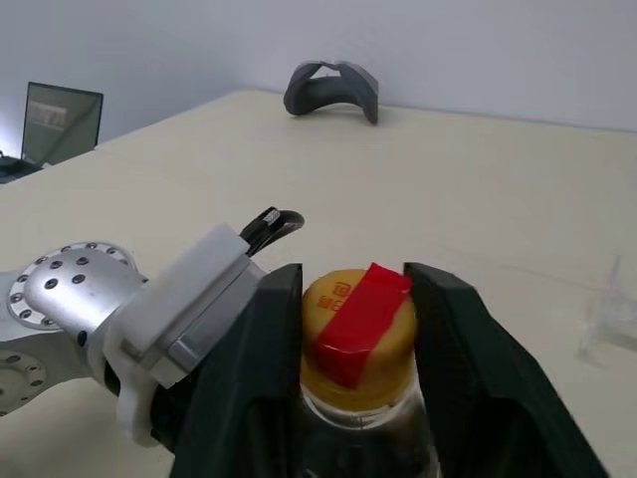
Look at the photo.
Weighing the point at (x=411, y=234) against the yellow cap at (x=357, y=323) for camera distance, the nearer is the yellow cap at (x=357, y=323).
